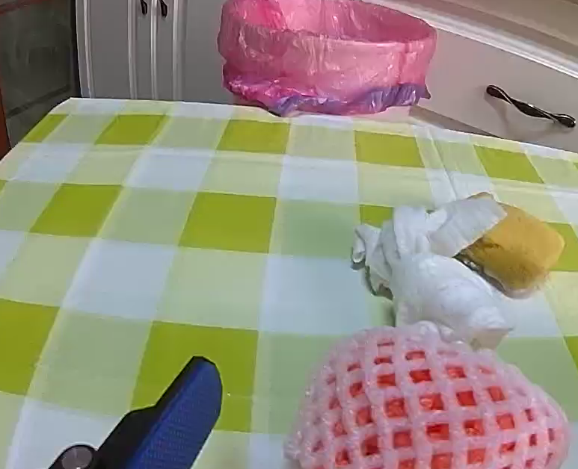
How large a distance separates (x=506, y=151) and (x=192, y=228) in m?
0.30

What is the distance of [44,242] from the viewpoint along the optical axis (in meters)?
0.27

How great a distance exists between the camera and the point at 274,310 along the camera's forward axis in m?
0.24

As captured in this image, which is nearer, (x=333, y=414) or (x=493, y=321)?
(x=333, y=414)

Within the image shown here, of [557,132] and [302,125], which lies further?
[557,132]

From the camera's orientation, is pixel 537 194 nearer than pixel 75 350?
No

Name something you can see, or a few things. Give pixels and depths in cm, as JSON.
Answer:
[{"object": "green-checked tablecloth", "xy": [113, 219], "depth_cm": 29.3}, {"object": "yellow sponge-like block", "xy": [517, 249], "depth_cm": 23.9}, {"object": "pink liner", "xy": [323, 55], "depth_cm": 40.2}]

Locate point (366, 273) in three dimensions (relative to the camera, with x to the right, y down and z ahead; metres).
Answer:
(0.045, 0.023, 0.265)

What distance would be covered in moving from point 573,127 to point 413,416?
0.55 metres

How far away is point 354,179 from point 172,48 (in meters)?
0.71

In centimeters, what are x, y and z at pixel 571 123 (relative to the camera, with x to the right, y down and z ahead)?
(35.8, -14.8, 50.3)

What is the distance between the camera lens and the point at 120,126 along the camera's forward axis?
1.284 ft

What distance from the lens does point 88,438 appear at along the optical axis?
0.18m

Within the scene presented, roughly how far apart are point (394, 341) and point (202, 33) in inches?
32.66

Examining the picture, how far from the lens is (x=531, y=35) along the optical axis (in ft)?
1.60

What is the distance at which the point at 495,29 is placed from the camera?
0.52 meters

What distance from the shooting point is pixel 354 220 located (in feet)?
0.99

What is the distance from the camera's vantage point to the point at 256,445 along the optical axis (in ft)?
0.60
